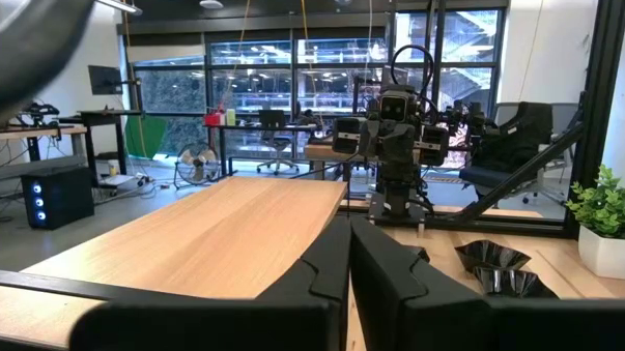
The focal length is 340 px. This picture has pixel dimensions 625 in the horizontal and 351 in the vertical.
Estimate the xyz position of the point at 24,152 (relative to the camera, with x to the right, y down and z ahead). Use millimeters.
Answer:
(-3054, -242, 3588)

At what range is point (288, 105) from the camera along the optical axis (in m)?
4.428

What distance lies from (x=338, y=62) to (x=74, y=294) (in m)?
4.256

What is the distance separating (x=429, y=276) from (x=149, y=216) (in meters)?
0.372

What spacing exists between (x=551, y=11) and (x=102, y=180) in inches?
208.02

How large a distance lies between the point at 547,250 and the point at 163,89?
5.074m

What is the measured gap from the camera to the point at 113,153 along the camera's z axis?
4127 mm

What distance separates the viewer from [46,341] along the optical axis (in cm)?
18.3

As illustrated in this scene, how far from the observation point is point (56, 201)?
2.977m

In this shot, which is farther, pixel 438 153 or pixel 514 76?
pixel 514 76

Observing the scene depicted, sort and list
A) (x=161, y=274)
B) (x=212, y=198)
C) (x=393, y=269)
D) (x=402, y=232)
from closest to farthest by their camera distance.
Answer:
(x=393, y=269) < (x=161, y=274) < (x=212, y=198) < (x=402, y=232)

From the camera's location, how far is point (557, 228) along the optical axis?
69.2cm

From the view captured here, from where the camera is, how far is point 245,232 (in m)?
0.332

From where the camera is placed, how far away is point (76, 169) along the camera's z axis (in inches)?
124.09

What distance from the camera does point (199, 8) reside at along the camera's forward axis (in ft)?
14.589

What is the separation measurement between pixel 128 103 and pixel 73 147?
1.063 meters

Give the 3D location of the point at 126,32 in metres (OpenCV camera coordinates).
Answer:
(-2.559, -1.976, 4.648)

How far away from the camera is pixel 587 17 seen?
3292 millimetres

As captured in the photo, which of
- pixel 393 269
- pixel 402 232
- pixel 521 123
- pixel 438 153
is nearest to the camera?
pixel 393 269

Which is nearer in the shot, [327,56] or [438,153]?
[438,153]

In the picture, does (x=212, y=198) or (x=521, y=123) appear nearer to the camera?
(x=212, y=198)

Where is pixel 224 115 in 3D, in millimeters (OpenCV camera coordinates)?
(-1161, -794, 4460)

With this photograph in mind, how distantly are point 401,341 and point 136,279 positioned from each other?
0.795 feet
